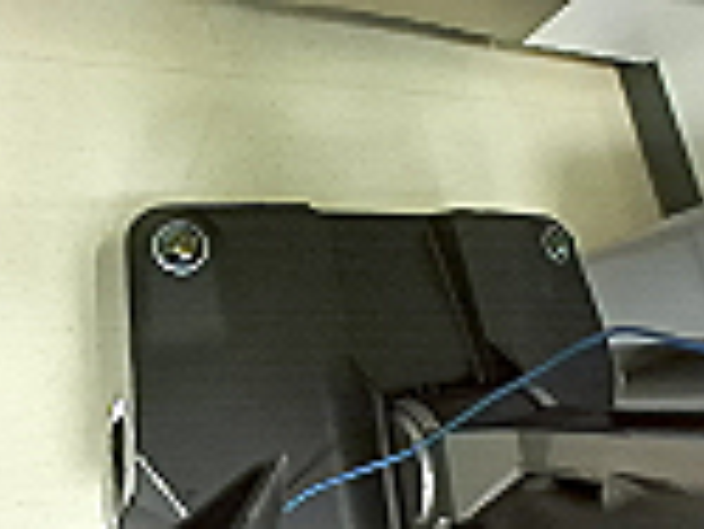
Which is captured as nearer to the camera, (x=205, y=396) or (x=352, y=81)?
(x=205, y=396)

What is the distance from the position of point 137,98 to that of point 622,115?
1289 mm

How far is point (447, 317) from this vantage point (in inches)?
26.70

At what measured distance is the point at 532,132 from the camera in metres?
1.26

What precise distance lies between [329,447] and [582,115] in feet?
4.02

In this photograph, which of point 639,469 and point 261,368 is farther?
point 261,368

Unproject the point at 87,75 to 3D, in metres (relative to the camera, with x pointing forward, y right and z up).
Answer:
(0.822, -0.421, 0.300)

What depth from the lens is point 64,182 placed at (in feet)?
2.52

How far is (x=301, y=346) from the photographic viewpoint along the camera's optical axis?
542 millimetres

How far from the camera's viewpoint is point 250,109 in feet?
3.07

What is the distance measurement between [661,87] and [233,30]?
115.1 cm

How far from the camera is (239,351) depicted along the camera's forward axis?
1.707 feet

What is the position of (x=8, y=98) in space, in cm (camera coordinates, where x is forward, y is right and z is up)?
(76.7, -50.8, 24.6)

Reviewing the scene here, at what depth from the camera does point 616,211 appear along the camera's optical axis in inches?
52.82

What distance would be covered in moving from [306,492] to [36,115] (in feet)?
2.23

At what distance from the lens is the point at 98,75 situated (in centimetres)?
83.0

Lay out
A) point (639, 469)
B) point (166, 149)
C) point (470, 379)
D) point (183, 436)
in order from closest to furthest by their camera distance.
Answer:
point (639, 469)
point (183, 436)
point (470, 379)
point (166, 149)

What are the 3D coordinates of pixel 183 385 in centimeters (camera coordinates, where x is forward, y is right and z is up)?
(49.2, -16.1, -11.6)

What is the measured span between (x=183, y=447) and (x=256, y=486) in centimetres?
40.0

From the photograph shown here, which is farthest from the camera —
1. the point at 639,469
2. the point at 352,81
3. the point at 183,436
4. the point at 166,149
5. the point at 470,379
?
the point at 352,81

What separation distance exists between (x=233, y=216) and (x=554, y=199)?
92.6 centimetres

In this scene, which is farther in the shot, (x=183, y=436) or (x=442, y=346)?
(x=442, y=346)

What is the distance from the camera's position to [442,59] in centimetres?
118.3
